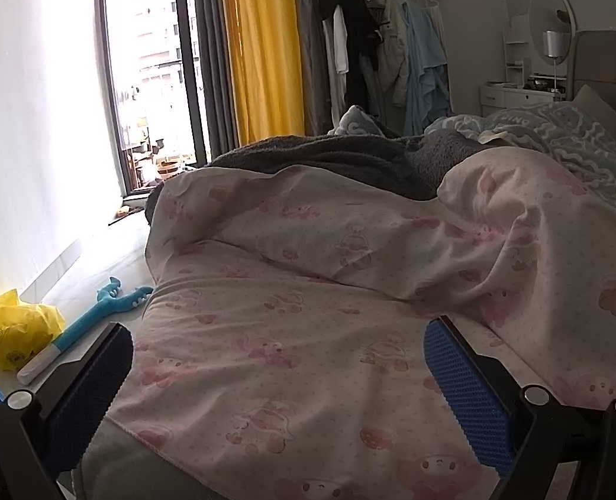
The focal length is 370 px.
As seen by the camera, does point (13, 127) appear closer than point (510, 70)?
Yes

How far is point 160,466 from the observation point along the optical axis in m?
0.241

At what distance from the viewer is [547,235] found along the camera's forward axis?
0.855 ft

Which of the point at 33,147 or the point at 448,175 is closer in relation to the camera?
the point at 448,175

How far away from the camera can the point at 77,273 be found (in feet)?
4.979

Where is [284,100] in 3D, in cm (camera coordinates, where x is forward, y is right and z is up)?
(209.0, -13.2, 91.0)

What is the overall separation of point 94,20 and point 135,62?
501 mm

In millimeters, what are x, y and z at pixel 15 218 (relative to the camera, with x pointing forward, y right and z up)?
(1150, -1213, 101)

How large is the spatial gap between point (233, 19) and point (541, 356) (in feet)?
7.289

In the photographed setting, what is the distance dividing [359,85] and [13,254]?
195.0 centimetres

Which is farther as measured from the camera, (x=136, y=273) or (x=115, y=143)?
(x=115, y=143)

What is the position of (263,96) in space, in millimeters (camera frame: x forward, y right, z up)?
(2026, -260, 919)

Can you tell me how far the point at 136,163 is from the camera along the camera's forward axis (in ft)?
8.704

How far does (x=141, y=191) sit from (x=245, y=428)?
2.653m

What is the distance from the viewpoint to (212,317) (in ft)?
1.397

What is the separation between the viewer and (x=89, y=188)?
6.179ft

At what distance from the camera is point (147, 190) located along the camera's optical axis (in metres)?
2.533

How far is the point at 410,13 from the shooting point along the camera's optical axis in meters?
1.773

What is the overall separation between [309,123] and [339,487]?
84.89 inches

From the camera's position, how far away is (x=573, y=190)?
25.5 cm

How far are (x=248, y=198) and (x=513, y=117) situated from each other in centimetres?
124.7

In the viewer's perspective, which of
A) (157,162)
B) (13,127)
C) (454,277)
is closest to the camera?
(454,277)

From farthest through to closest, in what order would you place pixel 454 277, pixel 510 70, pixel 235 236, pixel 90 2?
pixel 510 70 → pixel 90 2 → pixel 235 236 → pixel 454 277
